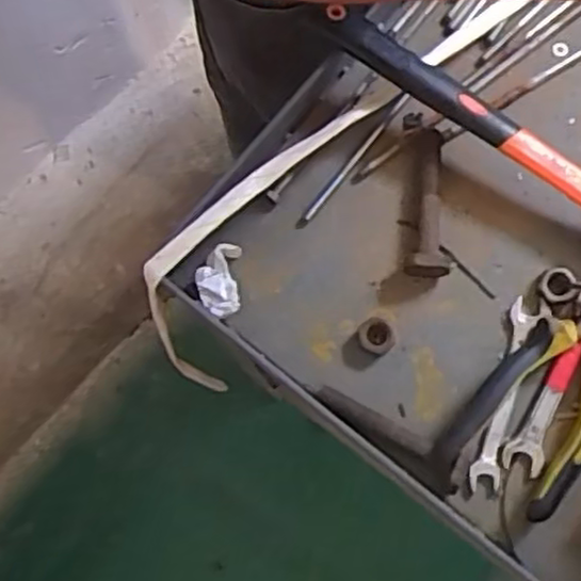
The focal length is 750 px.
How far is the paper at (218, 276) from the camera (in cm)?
56.9
